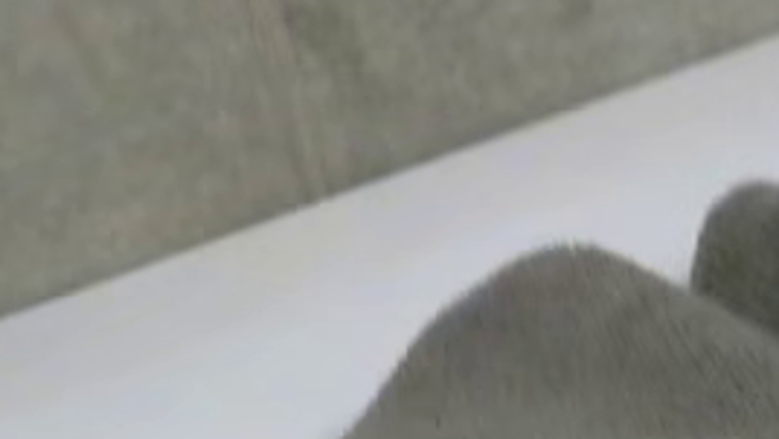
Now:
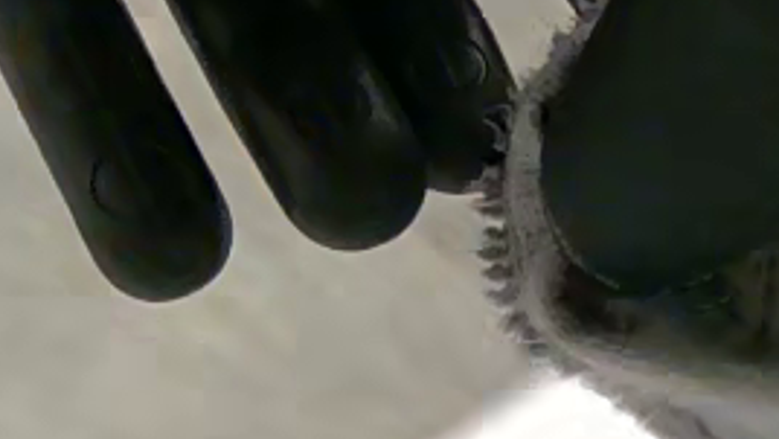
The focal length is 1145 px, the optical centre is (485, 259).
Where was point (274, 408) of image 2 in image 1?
[97, 142]
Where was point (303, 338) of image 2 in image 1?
[140, 81]
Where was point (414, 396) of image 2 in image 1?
[237, 166]
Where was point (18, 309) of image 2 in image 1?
out of view
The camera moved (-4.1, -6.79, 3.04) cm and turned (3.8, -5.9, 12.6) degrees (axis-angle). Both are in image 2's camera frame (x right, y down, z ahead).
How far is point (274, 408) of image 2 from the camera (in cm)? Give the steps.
In image 1: (97, 142)
Lens distortion: small
With the camera's turn undone = (97, 142) rotated by (-3.8, 5.9, -12.6) degrees = (217, 292)
Parallax in y = 292 - 408 = -116 px
Pixels from centre = 292 - 259 = 33 px
Depth = (focal length * move down - pixels from centre * move ahead) / parallax = (1145 * (-6.79) - 33 * 3.04) / (-116) = (-7774.55 - 100.32) / (-116) = -7874.87 / (-116) = 67.9 cm
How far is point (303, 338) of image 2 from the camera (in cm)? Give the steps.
In image 1: (140, 81)
Lens distortion: small
With the camera's turn undone = (140, 81) rotated by (-3.8, 5.9, -12.6) degrees = (245, 225)
Parallax in y = 225 - 338 = -113 px
Pixels from centre = 225 - 259 = -34 px
Depth = (focal length * move down - pixels from centre * move ahead) / parallax = (1145 * (-6.79) - (-34) * 3.04) / (-113) = (-7774.55 - (-103.36)) / (-113) = -7671.19 / (-113) = 67.9 cm
